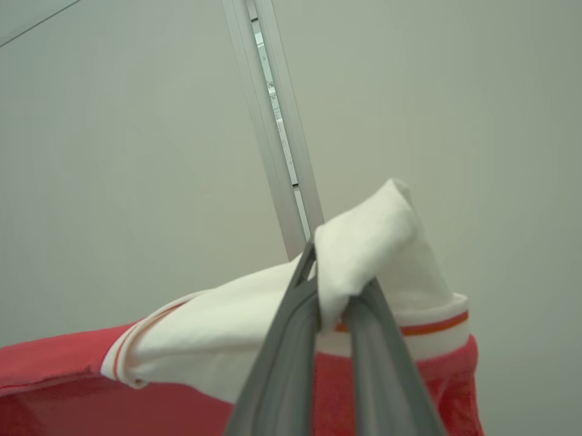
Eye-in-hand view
**Question:** Is the spot at pixel (x=139, y=190) in excess of 80 centimeters from the lens? Yes or no?
**Answer:** No.

**Question:** Kindly provide the distance between the spot at pixel (x=467, y=248) and the spot at pixel (x=258, y=69). Report lengths in cm. Leave out the unit.
**Answer:** 41.4

**Question:** depth of the spot at pixel (x=465, y=164)
Report lengths in cm. Leave out the unit.
**Answer:** 40.7

**Question:** What distance is the spot at pixel (x=271, y=233) from the camera at? Report lengths in cm. Leave out the unit.
**Answer:** 49.9

**Question:** Guess how far the spot at pixel (x=60, y=274) is from the lens. Report lengths in cm. Leave out the unit.
**Answer:** 64.3

**Question:** the depth at the spot at pixel (x=258, y=69)? Report lengths in cm. Leave out the unit.
**Answer:** 46.1

